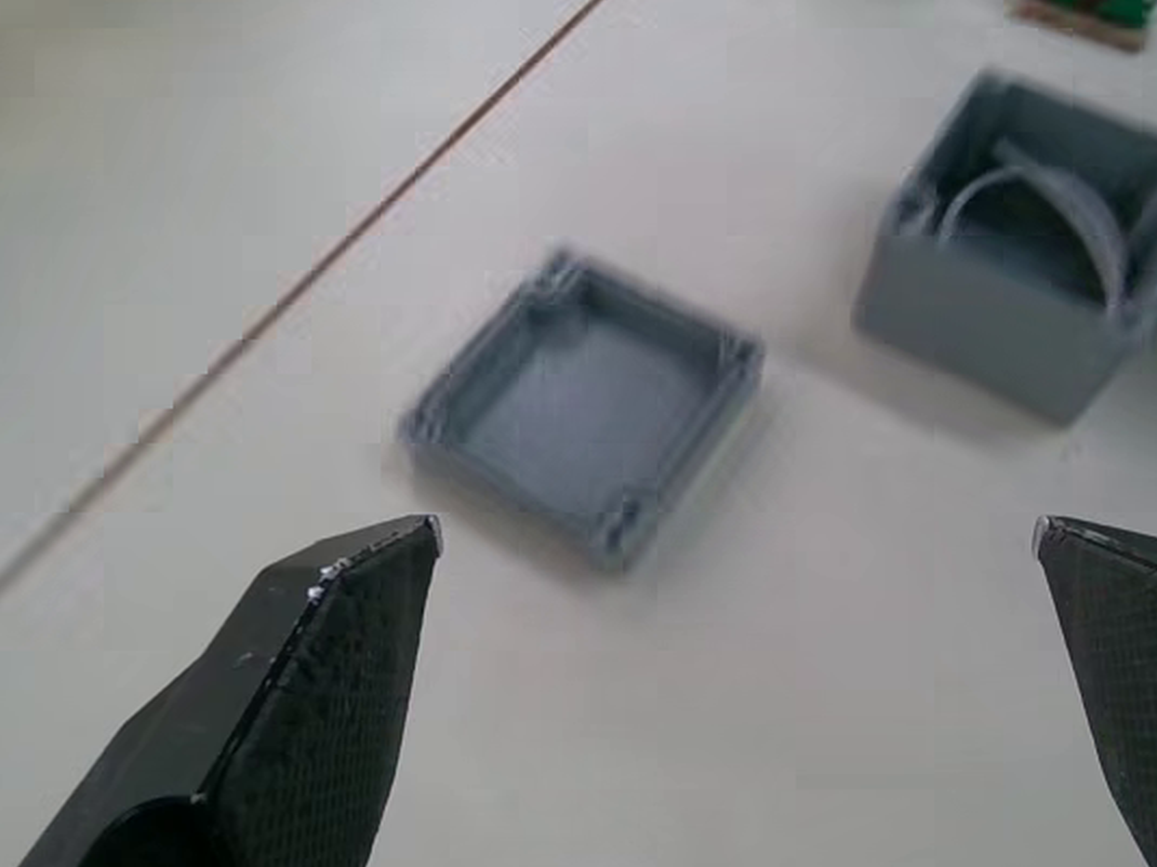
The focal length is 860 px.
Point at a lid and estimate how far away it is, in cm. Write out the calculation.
Position in the image: (582, 403)
Edge pixels: (475, 332), (702, 468)
Size in the image = √((702 − 475)² + (468 − 332)²) = 265 px
Real size ≈ 7.2 cm
Distance = focal length × real size ÷ size in the image = 860 × 7.2 ÷ 265 = 23.4 cm
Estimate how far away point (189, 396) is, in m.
0.235
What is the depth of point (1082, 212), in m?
0.242
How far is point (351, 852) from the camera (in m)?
0.074
